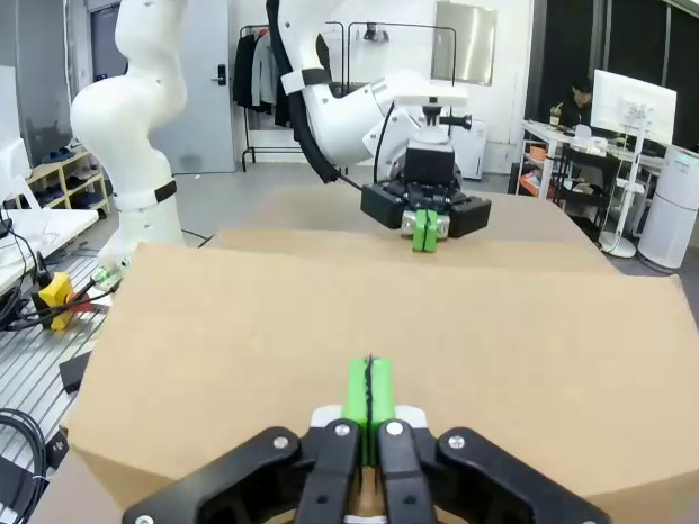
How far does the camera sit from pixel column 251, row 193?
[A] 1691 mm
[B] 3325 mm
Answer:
B
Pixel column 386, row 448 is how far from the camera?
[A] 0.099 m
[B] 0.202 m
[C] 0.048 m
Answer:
A
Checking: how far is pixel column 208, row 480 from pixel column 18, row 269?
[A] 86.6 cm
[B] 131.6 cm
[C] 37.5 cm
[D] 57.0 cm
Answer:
A
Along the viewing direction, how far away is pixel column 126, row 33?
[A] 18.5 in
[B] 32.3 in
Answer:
A
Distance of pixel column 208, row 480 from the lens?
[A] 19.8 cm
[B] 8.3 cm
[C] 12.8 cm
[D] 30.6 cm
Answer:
B
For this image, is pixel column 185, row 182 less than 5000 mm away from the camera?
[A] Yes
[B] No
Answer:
A
